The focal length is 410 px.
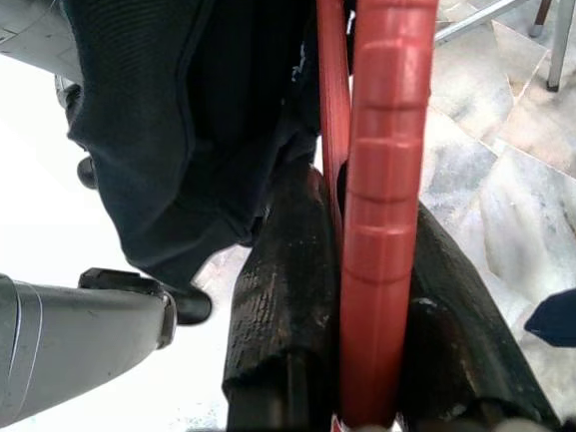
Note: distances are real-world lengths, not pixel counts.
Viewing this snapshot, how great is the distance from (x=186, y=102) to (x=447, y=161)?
0.850 m

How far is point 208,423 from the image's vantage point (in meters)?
0.680

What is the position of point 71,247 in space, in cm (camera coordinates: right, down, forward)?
(-38.8, 5.7, 72.2)

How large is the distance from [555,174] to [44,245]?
1.074 meters

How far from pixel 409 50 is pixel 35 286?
266mm

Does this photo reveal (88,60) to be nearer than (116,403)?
Yes

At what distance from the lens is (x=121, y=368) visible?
324 millimetres

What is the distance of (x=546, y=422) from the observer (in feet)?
0.192

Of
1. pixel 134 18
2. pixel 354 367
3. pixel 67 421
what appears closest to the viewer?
pixel 354 367

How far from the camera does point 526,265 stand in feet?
2.768

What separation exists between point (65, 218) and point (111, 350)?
1.700ft

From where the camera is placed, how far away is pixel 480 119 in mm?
912

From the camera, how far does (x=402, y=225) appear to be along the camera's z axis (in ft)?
0.180

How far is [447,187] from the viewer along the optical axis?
2.830ft

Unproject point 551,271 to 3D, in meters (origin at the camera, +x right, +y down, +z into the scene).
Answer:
(0.563, 0.119, 0.847)

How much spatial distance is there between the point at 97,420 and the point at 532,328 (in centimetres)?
77.3

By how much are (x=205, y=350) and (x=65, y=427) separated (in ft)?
0.801

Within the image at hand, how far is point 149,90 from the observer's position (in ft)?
0.385

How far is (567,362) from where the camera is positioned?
2.652 feet

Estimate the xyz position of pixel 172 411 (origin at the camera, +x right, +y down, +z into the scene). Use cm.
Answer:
(-19.2, 32.6, 67.8)

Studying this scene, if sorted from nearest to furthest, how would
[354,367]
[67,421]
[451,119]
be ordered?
[354,367], [67,421], [451,119]

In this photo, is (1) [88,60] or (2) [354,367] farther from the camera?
(1) [88,60]

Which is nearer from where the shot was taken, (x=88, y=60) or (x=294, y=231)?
(x=294, y=231)
